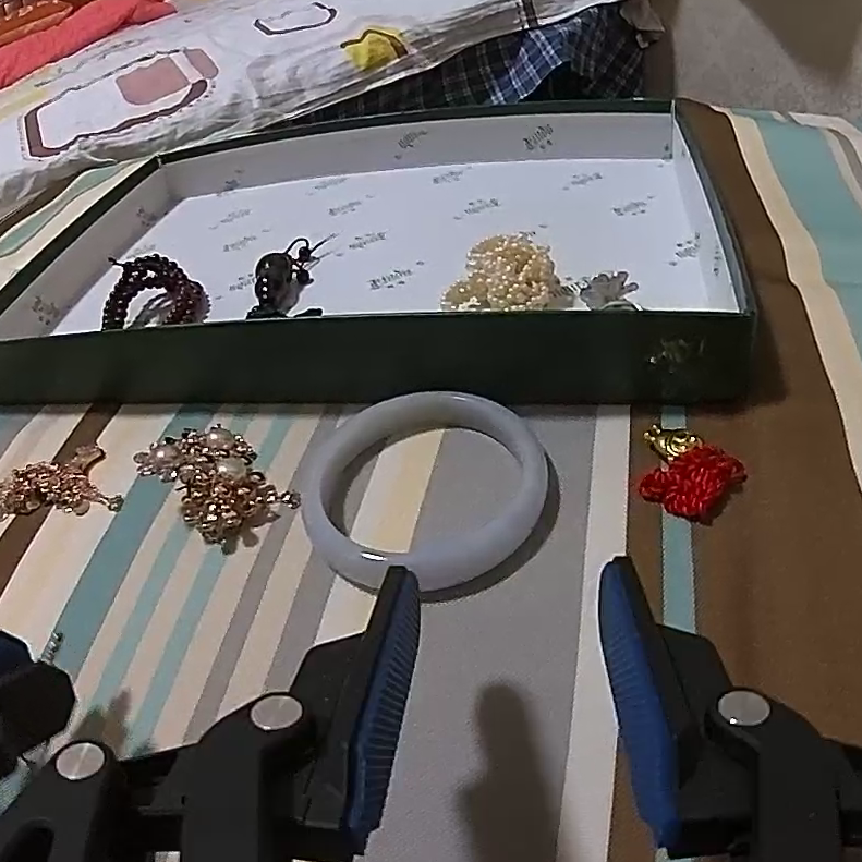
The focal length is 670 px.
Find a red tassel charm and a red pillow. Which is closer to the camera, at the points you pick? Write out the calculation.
Red tassel charm: at (697, 473), depth: about 17.5 cm
Red pillow: at (104, 15), depth: about 159.8 cm
Depths: 17.5 < 159.8
Closer: red tassel charm
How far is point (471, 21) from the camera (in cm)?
79.1
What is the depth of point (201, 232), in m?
0.346
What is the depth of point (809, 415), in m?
0.194
